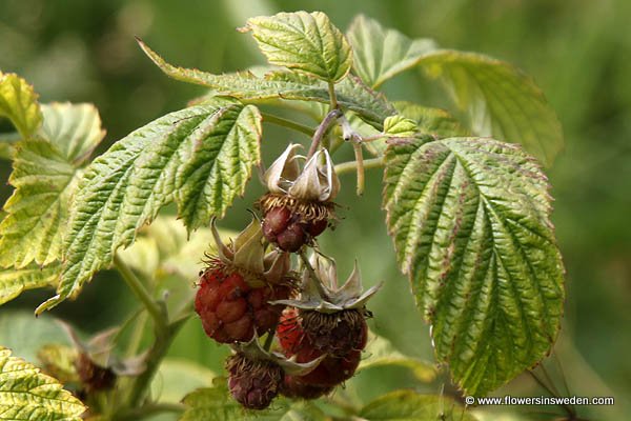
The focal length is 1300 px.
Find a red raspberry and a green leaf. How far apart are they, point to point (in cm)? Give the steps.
Red raspberry: at (236, 305), depth ≈ 23.2 cm
Green leaf: at (476, 254), depth ≈ 21.9 cm
Gap in the image plane ≈ 4.3 cm
Depth gap = 23.2 − 21.9 = 1.3 cm
Total distance = √(gap in the image plane² + depth gap²) = √(4.3² + 1.3²) = 4.5 cm
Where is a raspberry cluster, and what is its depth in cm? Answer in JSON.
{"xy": [279, 297], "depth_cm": 23.7}
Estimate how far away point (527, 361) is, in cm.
22.0
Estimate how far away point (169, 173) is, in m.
0.223
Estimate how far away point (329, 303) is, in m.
0.232
